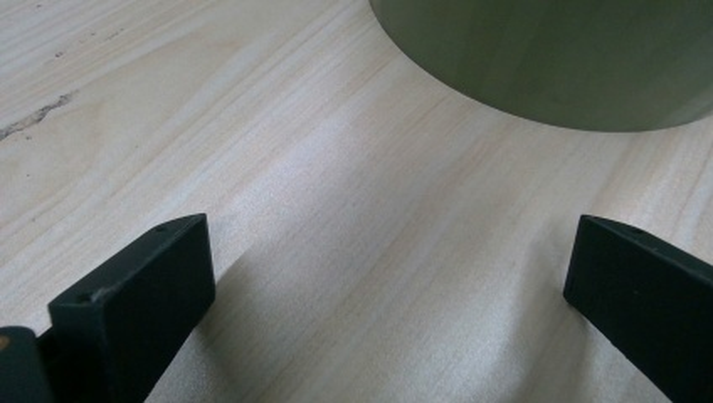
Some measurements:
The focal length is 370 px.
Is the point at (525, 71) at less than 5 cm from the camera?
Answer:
Nope.
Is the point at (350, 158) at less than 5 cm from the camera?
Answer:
Nope.
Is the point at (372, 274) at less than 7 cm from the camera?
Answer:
Nope.
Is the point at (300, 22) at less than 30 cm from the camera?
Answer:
Yep.
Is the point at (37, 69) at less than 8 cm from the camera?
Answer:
Nope.
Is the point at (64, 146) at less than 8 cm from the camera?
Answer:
Nope.
